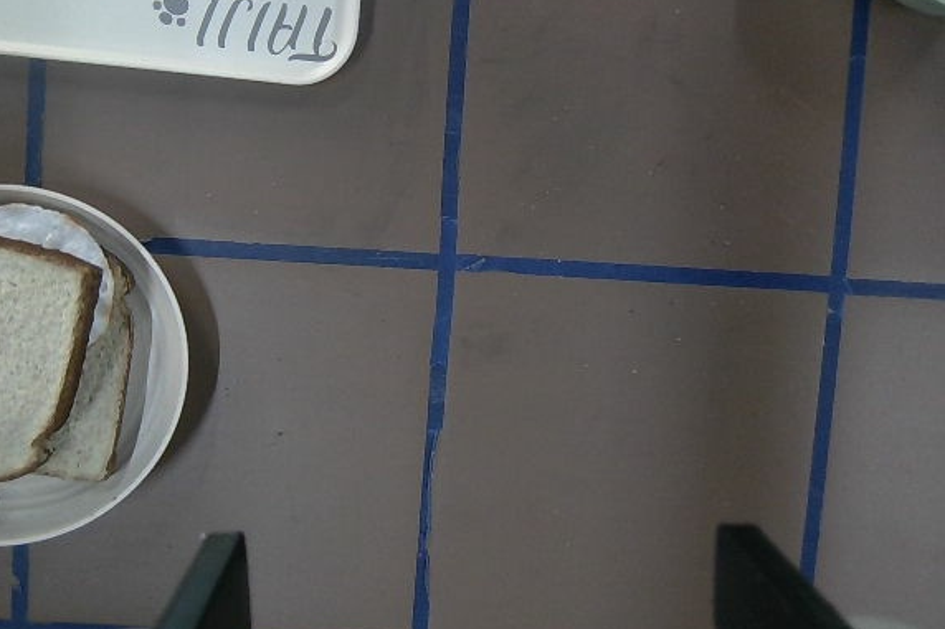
<question>what's the side-to-side gap from the fingers to the plate seen at <25, 509>
In mm, please.</question>
<answer>247 left</answer>
<question>Along the approach vector, what's the offset from the TCP to the plate seen at <25, 509> in mm? Digits only.</question>
<answer>284</answer>
